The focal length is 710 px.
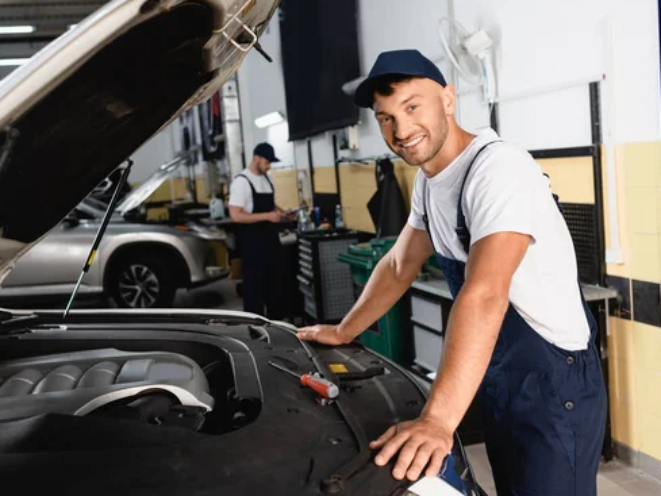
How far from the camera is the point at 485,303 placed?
1418 mm

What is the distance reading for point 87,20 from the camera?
0.99 meters

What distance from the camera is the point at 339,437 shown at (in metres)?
1.29

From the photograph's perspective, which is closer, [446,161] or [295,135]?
[446,161]

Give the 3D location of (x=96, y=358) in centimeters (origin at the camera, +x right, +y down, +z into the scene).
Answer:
(-65, 31, 194)

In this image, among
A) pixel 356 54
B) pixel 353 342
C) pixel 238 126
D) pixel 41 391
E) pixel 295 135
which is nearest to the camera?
pixel 41 391

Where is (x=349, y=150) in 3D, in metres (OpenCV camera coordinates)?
(0.17, -0.86, 6.21)

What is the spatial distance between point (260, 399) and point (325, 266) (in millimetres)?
4033

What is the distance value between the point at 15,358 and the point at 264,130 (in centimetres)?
783

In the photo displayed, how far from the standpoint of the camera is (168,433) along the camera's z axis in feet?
4.21

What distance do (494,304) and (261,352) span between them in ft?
2.24

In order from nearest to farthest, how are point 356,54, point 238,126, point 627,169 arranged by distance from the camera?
point 627,169 → point 356,54 → point 238,126

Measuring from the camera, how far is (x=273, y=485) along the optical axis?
1090mm

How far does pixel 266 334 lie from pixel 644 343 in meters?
1.73

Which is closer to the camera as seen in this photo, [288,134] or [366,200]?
[366,200]

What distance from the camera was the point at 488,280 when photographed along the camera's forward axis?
56.4 inches

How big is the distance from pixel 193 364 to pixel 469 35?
2.67m

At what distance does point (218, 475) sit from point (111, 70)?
71cm

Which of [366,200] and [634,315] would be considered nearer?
[634,315]

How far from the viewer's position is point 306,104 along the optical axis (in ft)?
22.5

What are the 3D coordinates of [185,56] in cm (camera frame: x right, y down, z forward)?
(-28, -37, 134)

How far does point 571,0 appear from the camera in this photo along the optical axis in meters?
3.13

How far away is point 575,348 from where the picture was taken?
1.65 m
